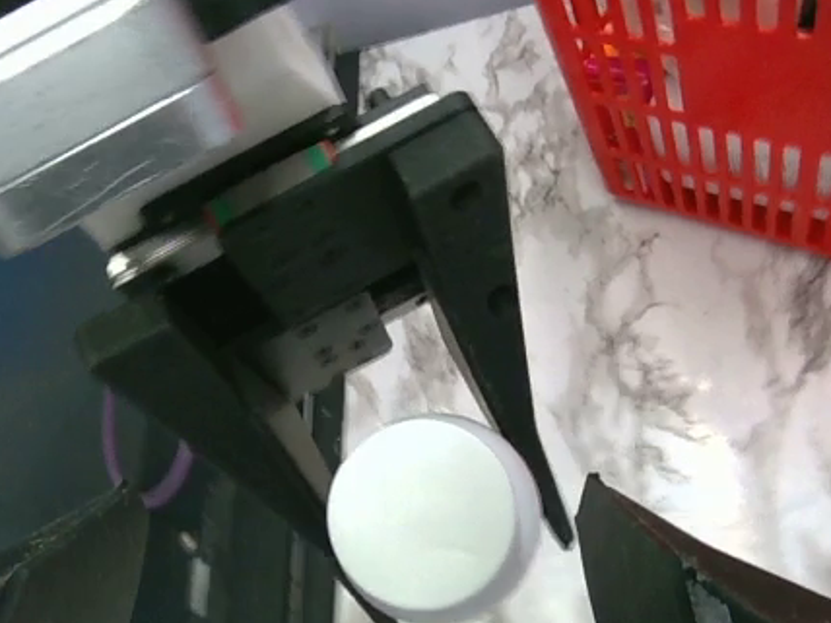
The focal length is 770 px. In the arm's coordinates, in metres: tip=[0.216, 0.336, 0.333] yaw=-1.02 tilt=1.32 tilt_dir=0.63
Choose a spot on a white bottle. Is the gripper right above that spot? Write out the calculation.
White bottle: at (435, 507)
Where the gripper would land: (370, 515)
Error right in the image: about 0.014 m
Error up in the image: about 0.001 m
Image right, in the arm's axes = (cos(yaw), sin(yaw)) = (cos(-1.02), sin(-1.02)) = (0.523, -0.852)
Image up, in the arm's axes = (-sin(yaw), cos(yaw)) = (0.852, 0.523)
Move = error right * image right + error up * image up = 0.014 * (0.523, -0.852) + 0.001 * (0.852, 0.523) = (0.008, -0.011) m
New position = tip + move = (0.216, 0.336) + (0.008, -0.011) = (0.224, 0.325) m
Length of the move = sqrt(0.008^2 + (-0.011)^2) = 0.014 m
Lined up (within 0.02 m)? 0.014 < 0.02, so yes
